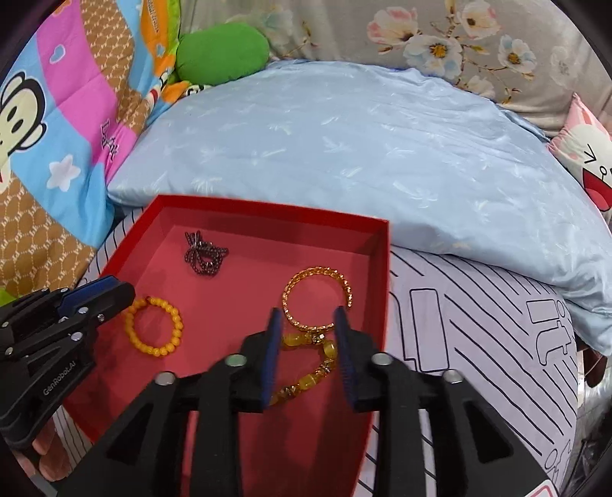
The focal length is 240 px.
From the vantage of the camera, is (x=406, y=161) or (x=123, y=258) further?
(x=406, y=161)

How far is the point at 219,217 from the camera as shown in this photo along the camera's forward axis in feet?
0.741

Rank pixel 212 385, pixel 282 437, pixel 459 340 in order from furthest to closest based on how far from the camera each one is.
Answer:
pixel 459 340 → pixel 282 437 → pixel 212 385

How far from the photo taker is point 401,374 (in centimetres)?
6.7

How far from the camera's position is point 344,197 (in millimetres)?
223

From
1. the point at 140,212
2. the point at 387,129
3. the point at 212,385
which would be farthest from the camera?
the point at 387,129

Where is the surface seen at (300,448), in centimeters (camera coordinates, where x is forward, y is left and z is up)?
(12.5, 0.5, -13.3)

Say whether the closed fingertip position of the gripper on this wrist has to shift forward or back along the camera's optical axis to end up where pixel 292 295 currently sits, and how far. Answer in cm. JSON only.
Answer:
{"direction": "forward", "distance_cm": 7.0}

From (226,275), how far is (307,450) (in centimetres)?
16.6

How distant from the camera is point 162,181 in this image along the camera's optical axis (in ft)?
0.825

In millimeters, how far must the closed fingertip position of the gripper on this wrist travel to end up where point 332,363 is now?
56

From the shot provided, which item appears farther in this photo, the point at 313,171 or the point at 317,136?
the point at 317,136

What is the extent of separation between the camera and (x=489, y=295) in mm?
188

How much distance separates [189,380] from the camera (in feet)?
0.231

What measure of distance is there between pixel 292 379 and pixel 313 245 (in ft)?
0.405

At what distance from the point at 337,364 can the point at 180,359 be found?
0.129 meters

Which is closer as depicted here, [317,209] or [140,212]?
[317,209]

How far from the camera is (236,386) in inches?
2.67

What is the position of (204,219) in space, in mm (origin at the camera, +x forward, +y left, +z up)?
(233, 109, 40)

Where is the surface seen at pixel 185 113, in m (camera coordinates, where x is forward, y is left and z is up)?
(0.411, 0.275, 0.325)

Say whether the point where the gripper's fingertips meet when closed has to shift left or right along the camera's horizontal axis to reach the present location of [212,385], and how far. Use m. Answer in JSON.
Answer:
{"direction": "left", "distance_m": 0.031}

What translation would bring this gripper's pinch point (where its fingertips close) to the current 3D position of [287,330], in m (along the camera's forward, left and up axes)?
(0.052, 0.017, -0.022)

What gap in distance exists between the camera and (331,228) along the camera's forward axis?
20.5 cm

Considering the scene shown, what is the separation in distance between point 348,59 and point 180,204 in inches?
33.31

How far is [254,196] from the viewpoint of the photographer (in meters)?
0.226

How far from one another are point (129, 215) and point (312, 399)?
13.48 inches

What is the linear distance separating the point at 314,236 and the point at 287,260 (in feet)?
0.110
